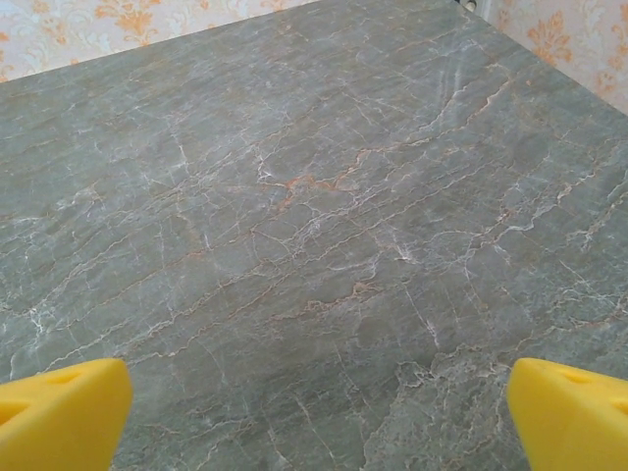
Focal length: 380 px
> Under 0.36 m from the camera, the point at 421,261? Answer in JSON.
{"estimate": true}
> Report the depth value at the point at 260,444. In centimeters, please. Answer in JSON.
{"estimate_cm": 14.5}
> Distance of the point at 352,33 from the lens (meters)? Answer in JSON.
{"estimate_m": 0.347}
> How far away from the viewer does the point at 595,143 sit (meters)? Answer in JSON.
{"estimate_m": 0.222}
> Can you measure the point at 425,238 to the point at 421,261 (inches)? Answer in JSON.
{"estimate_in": 0.6}
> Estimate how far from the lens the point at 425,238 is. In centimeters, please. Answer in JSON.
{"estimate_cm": 19.5}
